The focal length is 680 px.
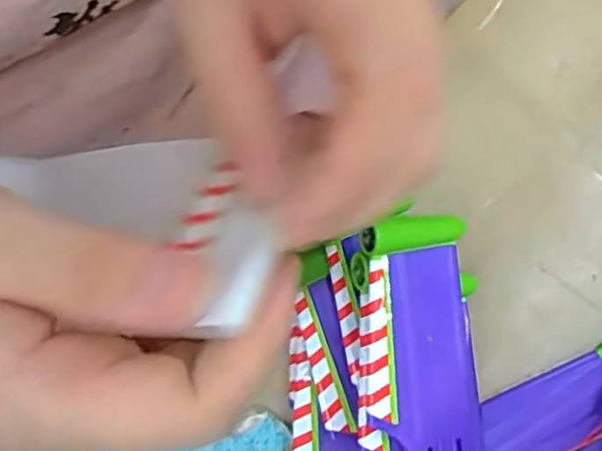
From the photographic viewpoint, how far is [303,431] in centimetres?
24.4

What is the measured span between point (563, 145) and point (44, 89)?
0.709ft

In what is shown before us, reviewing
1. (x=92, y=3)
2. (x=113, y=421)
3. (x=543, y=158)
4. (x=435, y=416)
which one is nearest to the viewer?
(x=113, y=421)

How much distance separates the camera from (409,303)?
22.1 cm

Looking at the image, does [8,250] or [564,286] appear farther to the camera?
[564,286]

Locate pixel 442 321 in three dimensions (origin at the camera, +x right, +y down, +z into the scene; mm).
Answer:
(47, 32, 226)

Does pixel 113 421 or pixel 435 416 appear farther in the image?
pixel 435 416

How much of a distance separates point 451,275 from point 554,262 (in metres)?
0.061

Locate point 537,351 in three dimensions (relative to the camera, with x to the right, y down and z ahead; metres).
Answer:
(0.092, 0.049, 0.259)

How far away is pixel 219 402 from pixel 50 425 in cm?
3.4

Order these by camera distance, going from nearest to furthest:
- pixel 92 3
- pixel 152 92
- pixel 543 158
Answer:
pixel 92 3 < pixel 543 158 < pixel 152 92

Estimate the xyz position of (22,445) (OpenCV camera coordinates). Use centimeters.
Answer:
(-5.6, 4.5, 15.4)

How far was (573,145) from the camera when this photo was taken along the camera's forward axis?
10.79 inches

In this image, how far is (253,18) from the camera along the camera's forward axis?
176 mm

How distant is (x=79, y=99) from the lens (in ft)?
0.987

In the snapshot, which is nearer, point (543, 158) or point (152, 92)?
point (543, 158)

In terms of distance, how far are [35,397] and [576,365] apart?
0.607 feet

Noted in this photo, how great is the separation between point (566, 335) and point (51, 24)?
221mm

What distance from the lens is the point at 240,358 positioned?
16.3 centimetres

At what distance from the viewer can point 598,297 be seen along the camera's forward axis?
0.260 meters

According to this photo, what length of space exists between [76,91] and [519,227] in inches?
7.56

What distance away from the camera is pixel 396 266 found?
220mm

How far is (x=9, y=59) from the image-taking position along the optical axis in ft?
0.837
